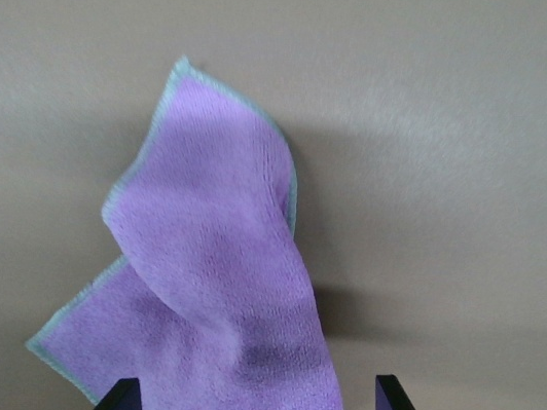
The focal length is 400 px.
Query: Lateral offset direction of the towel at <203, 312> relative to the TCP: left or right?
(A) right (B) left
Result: B
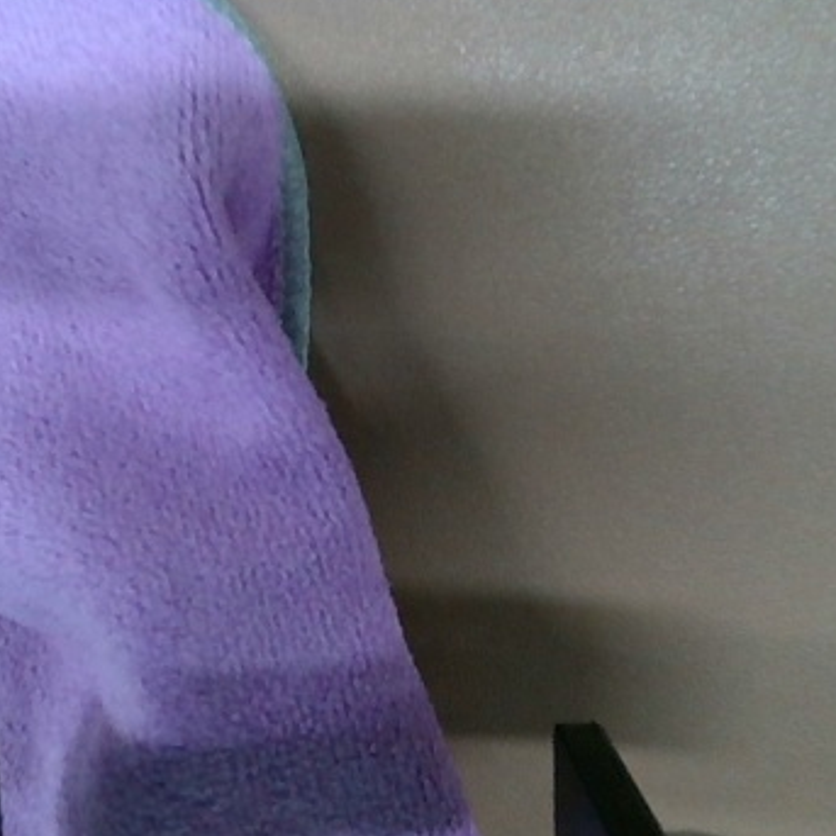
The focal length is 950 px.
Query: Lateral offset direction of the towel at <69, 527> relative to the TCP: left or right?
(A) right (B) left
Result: B
